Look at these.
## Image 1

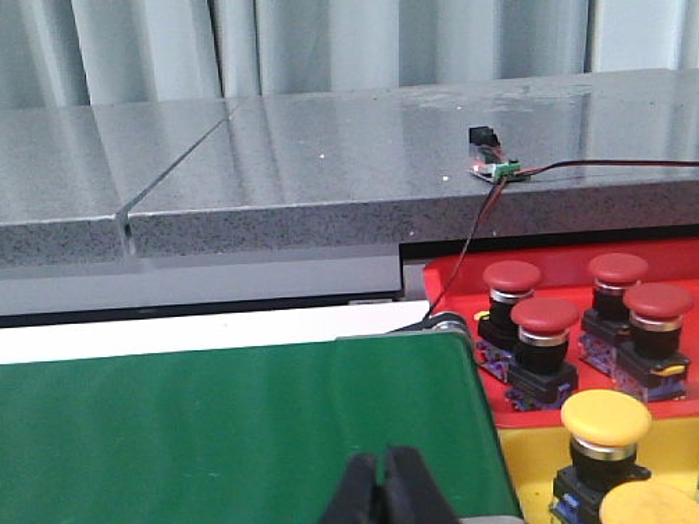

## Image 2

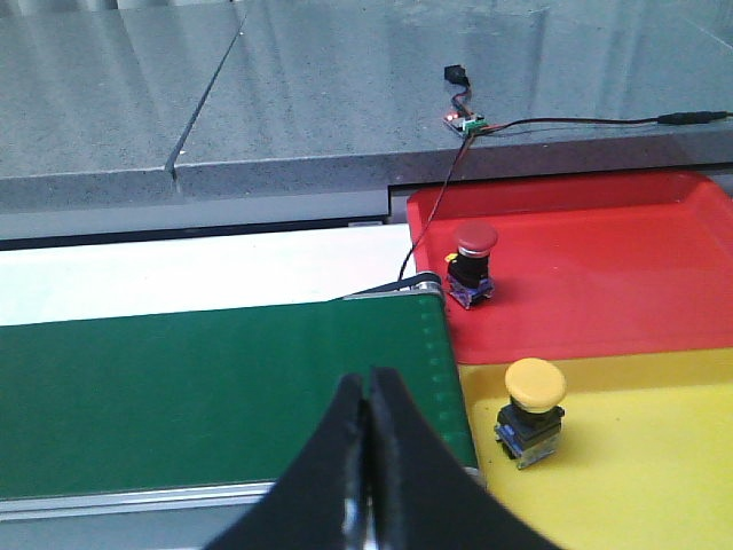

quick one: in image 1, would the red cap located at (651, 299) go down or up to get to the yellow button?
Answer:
Down.
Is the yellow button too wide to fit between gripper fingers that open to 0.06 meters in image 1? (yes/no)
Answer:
No.
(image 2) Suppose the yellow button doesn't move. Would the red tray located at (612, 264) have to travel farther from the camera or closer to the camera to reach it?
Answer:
Closer.
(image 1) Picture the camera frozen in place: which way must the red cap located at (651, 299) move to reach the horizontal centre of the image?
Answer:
Left.
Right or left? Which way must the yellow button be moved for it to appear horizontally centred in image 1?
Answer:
Left.
